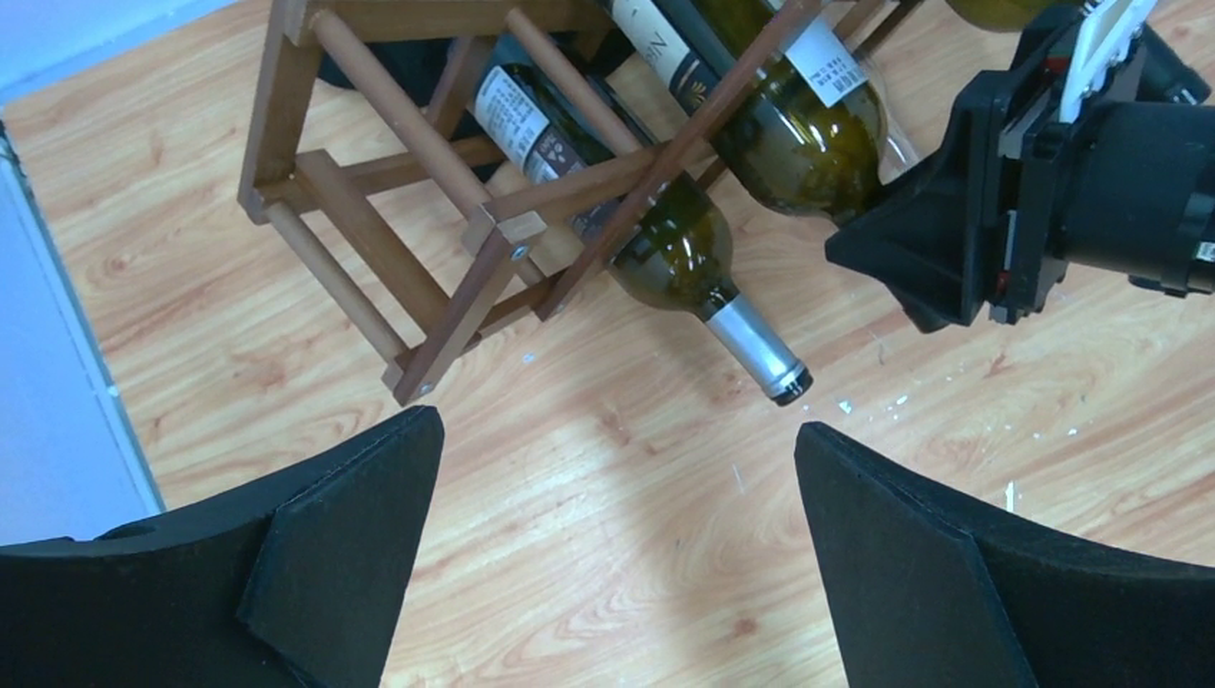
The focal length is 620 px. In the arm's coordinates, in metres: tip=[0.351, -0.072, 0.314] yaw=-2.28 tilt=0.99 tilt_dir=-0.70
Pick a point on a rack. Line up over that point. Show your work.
Rack: at (293, 182)
Going straight down, the gripper lands at: (629, 423)
Offset right in the image ~ -0.160 m
Offset up in the image ~ 0.112 m
Image right, in the arm's axes = (cos(yaw), sin(yaw)) = (cos(-2.28), sin(-2.28)) = (-0.651, -0.759)
Image up, in the arm's axes = (-sin(yaw), cos(yaw)) = (0.759, -0.651)
Move = offset right * image right + offset up * image up = -0.160 * (-0.651, -0.759) + 0.112 * (0.759, -0.651) = (0.189, 0.049) m
New position = tip + move = (0.351, -0.072) + (0.189, 0.049) = (0.540, -0.023) m
Distance to move = sqrt(0.189**2 + 0.049**2) = 0.195 m
Lined up to begin with (within 0.02 m)? 0.195 >= 0.02, so no
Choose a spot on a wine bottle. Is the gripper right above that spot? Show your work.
Wine bottle: at (668, 265)
Going straight down, the gripper lands at: (629, 423)
Offset right in the image ~ 0.022 m
Offset up in the image ~ 0.089 m
Image right, in the arm's axes = (cos(yaw), sin(yaw)) = (cos(-2.28), sin(-2.28)) = (-0.651, -0.759)
Image up, in the arm's axes = (-sin(yaw), cos(yaw)) = (0.759, -0.651)
Move = offset right * image right + offset up * image up = 0.022 * (-0.651, -0.759) + 0.089 * (0.759, -0.651) = (0.053, -0.075) m
New position = tip + move = (0.351, -0.072) + (0.053, -0.075) = (0.404, -0.147) m
Distance to move = sqrt(0.053**2 + (-0.075)**2) = 0.092 m
Lined up (within 0.02 m)? 0.092 >= 0.02, so no
